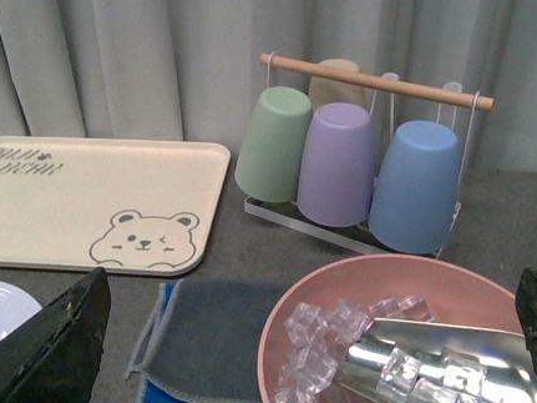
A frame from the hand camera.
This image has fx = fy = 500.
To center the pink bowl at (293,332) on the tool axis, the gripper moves 1cm right and 21cm down.
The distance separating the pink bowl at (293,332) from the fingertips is 27cm.
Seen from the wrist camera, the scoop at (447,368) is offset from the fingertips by 11cm right.
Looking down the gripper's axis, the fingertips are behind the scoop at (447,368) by 13cm.
